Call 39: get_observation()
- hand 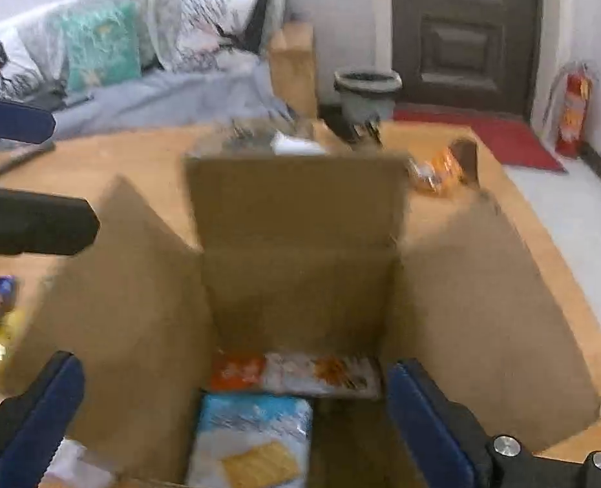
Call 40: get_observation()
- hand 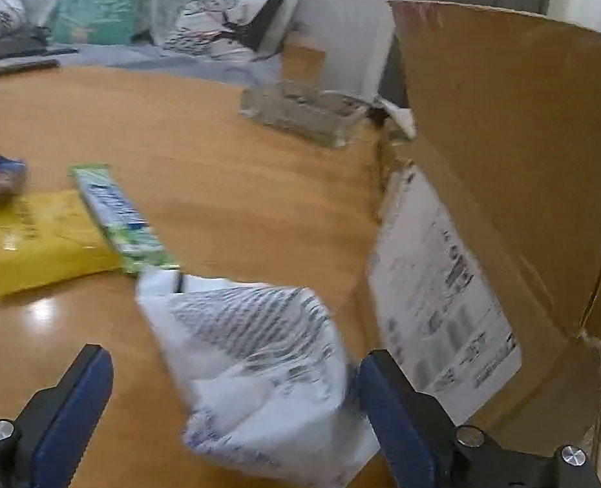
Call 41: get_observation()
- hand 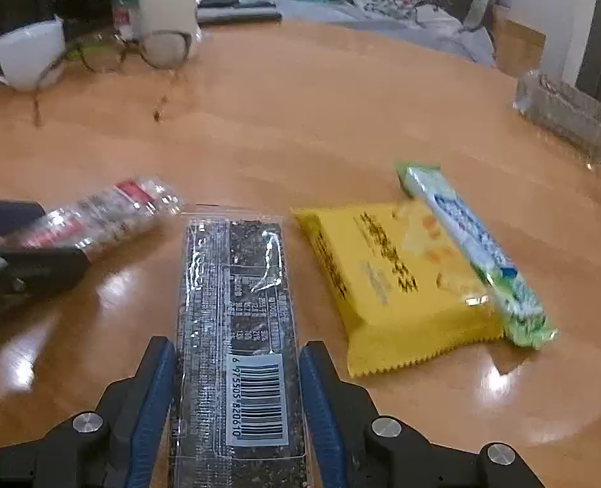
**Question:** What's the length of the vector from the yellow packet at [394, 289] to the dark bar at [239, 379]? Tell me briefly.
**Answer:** Around 7.6 cm, point to point.

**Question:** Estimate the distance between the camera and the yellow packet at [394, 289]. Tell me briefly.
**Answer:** Roughly 15.9 cm from the viewpoint.

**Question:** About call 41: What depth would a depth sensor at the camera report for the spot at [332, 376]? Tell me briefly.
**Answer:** Around 10.2 cm.

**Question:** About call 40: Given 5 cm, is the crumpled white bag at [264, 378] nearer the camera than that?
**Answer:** nope

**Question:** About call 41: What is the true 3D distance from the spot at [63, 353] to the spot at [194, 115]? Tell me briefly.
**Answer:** Estimated: 21.9 cm.

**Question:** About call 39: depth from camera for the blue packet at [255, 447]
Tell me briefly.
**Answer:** That's 22.2 cm.

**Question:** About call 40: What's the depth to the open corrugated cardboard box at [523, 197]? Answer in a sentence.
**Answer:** The open corrugated cardboard box at [523, 197] sits about 10.5 cm away.

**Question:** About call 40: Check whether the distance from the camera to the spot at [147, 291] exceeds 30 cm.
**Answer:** nope

